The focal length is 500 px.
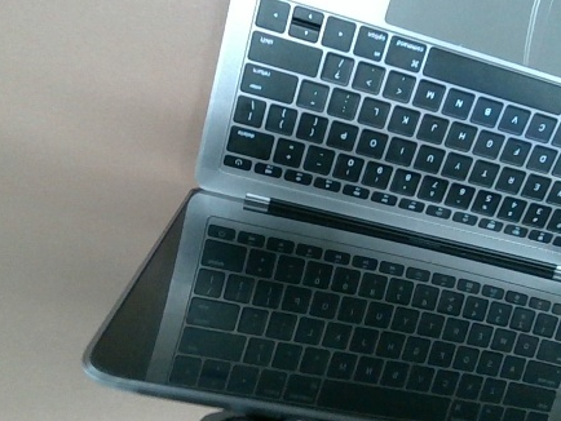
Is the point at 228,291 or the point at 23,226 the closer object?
the point at 228,291

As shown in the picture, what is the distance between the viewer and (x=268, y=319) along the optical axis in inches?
7.80

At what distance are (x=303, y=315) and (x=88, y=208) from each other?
17.7cm

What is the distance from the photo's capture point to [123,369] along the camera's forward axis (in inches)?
5.73

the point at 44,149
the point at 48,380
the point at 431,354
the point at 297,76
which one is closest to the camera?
the point at 431,354

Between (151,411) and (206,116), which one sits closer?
(206,116)

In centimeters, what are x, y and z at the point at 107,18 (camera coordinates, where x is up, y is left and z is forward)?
(10.6, 9.5, 27.9)

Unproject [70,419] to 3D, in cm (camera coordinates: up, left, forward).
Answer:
(-15.6, 15.6, 38.4)

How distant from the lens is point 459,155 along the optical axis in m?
0.304

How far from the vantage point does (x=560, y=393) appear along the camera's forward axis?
19.1 cm

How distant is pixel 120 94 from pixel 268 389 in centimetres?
21.3

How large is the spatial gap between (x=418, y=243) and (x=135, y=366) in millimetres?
221

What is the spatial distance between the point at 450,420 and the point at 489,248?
19.3cm

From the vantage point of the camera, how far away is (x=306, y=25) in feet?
0.902

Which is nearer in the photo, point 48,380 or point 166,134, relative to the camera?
point 166,134

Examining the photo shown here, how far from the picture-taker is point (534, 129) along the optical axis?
0.298 meters

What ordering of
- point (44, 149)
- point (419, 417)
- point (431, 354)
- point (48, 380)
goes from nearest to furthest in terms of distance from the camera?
point (419, 417), point (431, 354), point (44, 149), point (48, 380)

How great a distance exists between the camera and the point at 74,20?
10.99 inches

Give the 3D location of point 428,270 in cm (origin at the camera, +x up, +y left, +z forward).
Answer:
(-3.5, -8.6, 28.7)

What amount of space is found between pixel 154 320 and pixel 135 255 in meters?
0.167

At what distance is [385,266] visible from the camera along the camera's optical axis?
278 mm

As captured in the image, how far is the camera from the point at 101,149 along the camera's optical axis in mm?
307

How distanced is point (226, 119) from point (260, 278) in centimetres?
10.9
